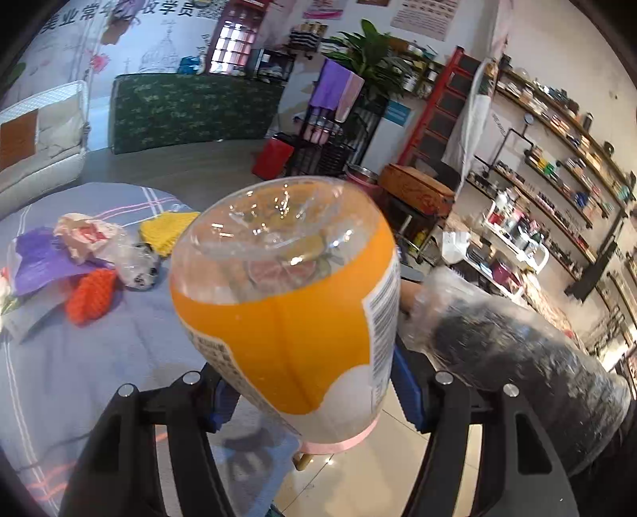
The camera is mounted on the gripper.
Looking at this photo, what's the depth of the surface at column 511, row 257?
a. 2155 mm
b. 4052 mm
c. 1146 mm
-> c
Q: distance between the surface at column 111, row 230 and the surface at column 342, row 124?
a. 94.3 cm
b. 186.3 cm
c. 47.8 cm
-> b
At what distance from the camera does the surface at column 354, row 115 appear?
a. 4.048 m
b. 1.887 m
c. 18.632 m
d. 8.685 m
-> b
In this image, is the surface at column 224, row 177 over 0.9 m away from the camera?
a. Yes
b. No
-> a
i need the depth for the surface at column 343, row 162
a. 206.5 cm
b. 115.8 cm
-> a
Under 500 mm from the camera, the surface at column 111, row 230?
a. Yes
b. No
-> a
